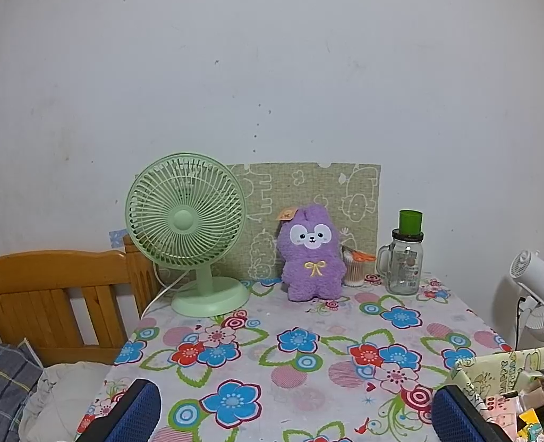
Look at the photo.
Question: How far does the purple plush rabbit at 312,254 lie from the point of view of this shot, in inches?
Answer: 27.1 inches

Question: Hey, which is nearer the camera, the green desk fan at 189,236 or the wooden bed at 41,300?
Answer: the green desk fan

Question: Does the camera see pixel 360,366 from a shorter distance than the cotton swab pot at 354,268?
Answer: yes

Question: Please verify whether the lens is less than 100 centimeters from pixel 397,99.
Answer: yes

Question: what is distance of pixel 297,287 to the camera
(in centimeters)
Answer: 68.0 centimeters

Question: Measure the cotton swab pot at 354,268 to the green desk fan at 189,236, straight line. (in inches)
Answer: 15.3 inches

